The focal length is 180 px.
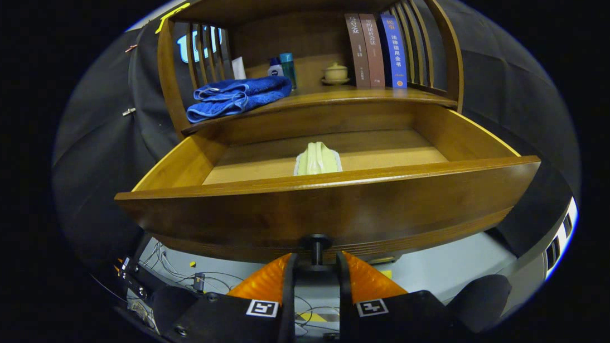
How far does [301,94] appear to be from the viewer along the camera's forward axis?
1.194 feet

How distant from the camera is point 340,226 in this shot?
12.2cm

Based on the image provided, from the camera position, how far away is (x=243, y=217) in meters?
0.124

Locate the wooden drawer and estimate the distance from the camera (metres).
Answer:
[325,207], 0.113 metres

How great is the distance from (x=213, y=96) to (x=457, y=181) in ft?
1.305

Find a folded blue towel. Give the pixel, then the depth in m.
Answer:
[236, 97], 0.285 m

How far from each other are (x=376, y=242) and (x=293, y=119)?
338 mm

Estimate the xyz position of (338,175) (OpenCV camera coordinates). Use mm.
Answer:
(20, 3, 110)

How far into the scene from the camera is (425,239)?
4.88 inches

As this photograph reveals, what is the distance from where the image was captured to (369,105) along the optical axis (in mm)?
352

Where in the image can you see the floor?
[219, 265]

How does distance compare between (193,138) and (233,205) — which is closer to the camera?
(233,205)

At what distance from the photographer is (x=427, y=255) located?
511 millimetres

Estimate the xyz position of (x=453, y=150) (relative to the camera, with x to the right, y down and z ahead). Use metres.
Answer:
(0.262, -0.049, 0.245)

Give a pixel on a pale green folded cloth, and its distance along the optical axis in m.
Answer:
[318, 159], 0.259 m

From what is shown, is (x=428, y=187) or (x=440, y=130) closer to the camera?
(x=428, y=187)

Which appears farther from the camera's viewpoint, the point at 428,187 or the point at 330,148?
the point at 330,148

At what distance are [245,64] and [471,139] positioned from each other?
0.665m

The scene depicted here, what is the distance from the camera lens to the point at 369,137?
14.69 inches

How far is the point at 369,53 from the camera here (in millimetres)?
330

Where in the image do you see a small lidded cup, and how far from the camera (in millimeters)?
(335, 73), 429 millimeters

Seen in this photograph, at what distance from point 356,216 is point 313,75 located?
1.854 ft
